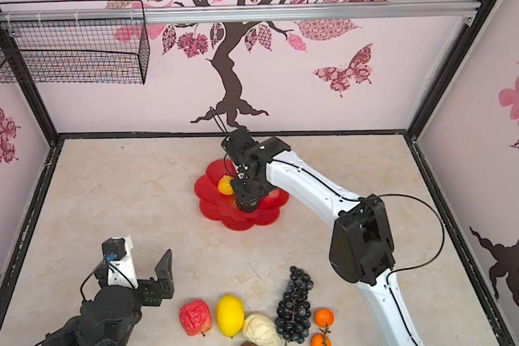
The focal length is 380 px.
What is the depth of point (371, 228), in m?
0.646
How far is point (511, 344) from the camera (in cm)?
87.5
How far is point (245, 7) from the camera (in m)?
0.958
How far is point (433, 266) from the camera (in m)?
0.578
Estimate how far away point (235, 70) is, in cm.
111.9
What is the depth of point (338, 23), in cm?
100.7
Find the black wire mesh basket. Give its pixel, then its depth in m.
(57, 40), 0.952 m
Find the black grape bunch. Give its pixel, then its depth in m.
(293, 313), 0.841 m
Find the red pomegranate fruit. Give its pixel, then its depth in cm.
(196, 317), 80.7 cm
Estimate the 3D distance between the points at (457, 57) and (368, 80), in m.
0.232
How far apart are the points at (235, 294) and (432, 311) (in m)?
0.453
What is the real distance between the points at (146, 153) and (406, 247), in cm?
78.6
